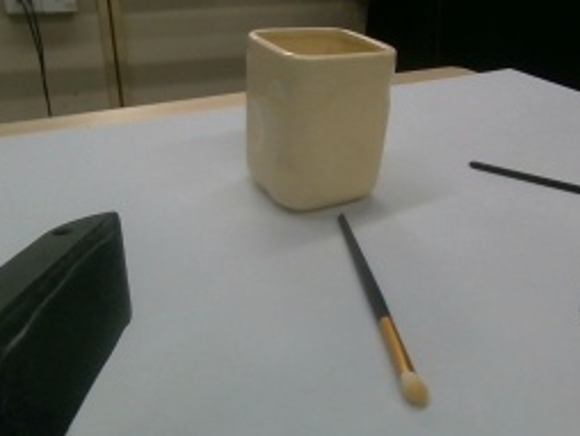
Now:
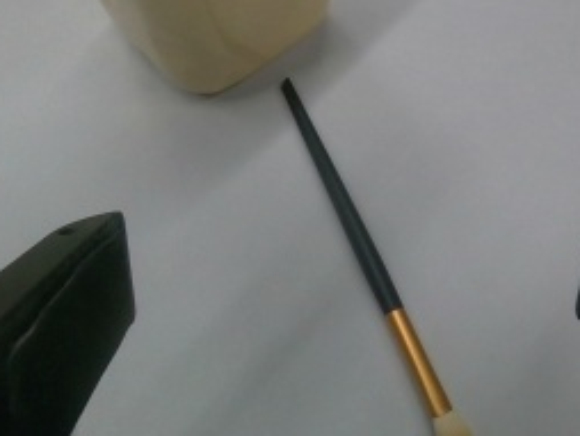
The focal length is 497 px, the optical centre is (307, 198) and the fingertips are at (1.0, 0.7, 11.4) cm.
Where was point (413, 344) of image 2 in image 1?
[394, 335]
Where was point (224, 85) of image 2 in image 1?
[304, 206]
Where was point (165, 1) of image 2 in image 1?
[292, 136]
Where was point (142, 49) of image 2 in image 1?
[262, 182]
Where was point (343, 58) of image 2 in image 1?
[378, 214]
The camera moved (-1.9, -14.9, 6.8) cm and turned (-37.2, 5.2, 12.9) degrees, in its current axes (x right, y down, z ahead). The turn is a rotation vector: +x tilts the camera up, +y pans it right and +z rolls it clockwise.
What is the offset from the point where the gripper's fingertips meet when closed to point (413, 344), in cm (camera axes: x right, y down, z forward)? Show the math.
In image 1: (394, 335)
Lens distortion: small
Without the rotation = (394, 335) rotated by (37.2, -5.2, -12.9) degrees = (341, -17)
Shift in y = -17 - 344 = -361 px
Pixels from centre = -17 - 198 = -215 px
Depth = (focal length * move down - pixels from centre * move ahead) / shift = (497 * (-14.9) - (-215) * 6.8) / (-361) = (-7405.3 - (-1462)) / (-361) = -5943.3 / (-361) = 16.5 cm
Right of the camera = (x - centre x) * depth / focal length = (413 - 307) * 16.5 / 497 = 3.5 cm
Down from the camera = (y - centre y) * depth / focal length = (344 - 198) * 16.5 / 497 = 4.8 cm
From the fingertips = (right, down, depth) - fingertips = (3.5, 4.8, 16.5) - (1.0, 0.7, 11.4) = (2.5, 4.1, 5.1) cm
Between the fingers? no
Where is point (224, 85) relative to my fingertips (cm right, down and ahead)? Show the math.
In image 1: (304, 206)
Lens distortion: small
Without the rotation = (304, 206) rotated by (37.2, -5.2, -12.9) degrees = (210, -158)
Shift in y = -158 - 85 = -243 px
Pixels from centre = -158 - 198 = -356 px
Depth = (focal length * move down - pixels from centre * move ahead) / shift = (497 * (-14.9) - (-356) * 6.8) / (-243) = (-7405.3 - (-2420.8)) / (-243) = -4984.5 / (-243) = 20.5 cm
Right of the camera = (x - centre x) * depth / focal length = (224 - 307) * 20.5 / 497 = -3.4 cm
Down from the camera = (y - centre y) * depth / focal length = (85 - 198) * 20.5 / 497 = -4.7 cm
From the fingertips = (right, down, depth) - fingertips = (-3.4, -4.7, 20.5) - (1.0, 0.7, 11.4) = (-4.4, -5.4, 9.1) cm
Between the fingers? no
